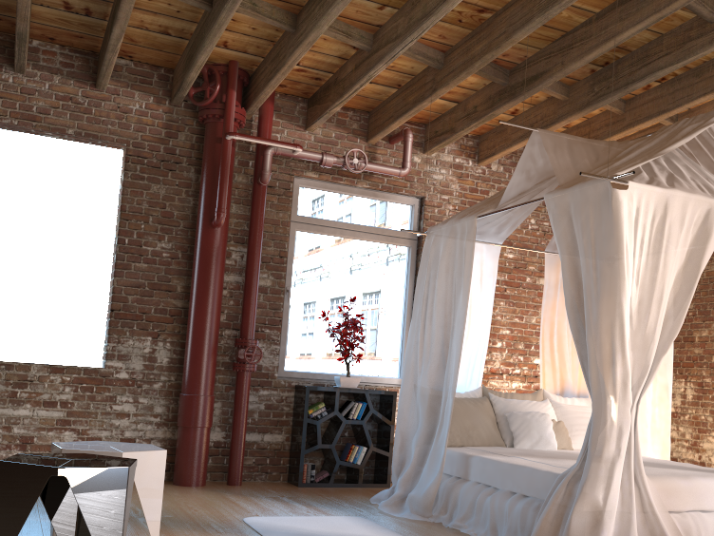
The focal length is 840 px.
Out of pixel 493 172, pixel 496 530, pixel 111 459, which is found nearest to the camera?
pixel 111 459

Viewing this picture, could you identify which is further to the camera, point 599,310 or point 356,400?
point 356,400

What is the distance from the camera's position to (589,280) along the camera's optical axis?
14.9ft

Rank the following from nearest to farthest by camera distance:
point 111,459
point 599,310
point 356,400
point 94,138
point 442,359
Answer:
point 111,459
point 599,310
point 442,359
point 94,138
point 356,400

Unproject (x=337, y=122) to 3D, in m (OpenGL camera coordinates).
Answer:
(-0.18, 1.31, -7.69)

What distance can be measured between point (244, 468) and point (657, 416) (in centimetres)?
342

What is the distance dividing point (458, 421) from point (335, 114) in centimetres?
313

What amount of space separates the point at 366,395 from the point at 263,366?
92 cm

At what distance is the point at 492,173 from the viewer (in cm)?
826

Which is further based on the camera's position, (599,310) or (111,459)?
(599,310)

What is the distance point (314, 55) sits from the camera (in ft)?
21.9

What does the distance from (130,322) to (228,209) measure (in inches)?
47.2

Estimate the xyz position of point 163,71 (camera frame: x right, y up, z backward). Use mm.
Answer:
(-1592, 1607, -7147)

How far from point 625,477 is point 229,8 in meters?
3.70

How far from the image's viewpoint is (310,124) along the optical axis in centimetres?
743

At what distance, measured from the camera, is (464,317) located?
18.6 ft

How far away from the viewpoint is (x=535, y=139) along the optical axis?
5.56m

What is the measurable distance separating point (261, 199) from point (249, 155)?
49cm

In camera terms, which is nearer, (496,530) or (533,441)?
(496,530)

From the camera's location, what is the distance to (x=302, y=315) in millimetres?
7492

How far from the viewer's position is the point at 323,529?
5017 millimetres

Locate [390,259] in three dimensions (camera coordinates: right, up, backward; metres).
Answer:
(0.32, 0.07, -7.87)

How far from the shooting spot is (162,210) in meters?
7.04
